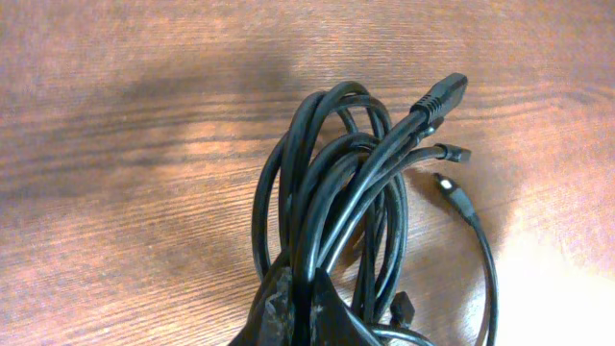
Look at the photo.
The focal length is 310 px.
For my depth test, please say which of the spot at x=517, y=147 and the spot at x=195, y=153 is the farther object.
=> the spot at x=517, y=147
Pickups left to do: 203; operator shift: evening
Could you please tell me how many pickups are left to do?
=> There are 203 pickups left to do.
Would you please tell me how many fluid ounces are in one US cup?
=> 8 fluid ounces
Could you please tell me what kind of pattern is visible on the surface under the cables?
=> Streaky wood grain
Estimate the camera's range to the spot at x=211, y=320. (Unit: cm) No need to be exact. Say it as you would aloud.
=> sixteen centimetres
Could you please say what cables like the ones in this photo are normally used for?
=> Carrying power or data
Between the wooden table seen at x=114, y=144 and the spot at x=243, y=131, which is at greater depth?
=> the spot at x=243, y=131
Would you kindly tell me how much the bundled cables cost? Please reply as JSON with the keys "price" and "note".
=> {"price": null, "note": "Sorry, I can't tell the price of the cables from the photo."}
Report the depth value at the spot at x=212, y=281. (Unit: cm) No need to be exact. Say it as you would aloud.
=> seventeen centimetres
